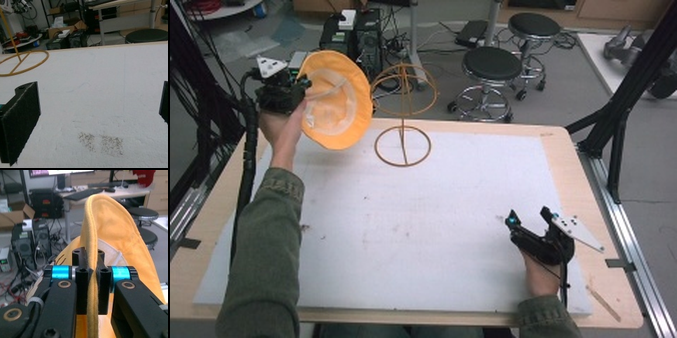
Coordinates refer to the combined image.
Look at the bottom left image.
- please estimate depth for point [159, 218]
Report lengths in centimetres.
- 260.8 centimetres.
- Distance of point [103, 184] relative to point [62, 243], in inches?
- 32.0 inches.
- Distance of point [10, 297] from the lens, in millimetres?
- 1192 millimetres.
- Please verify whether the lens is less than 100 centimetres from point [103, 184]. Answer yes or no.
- No.
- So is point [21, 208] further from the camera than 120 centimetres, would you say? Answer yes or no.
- Yes.
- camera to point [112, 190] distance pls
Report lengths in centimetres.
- 144.3 centimetres.
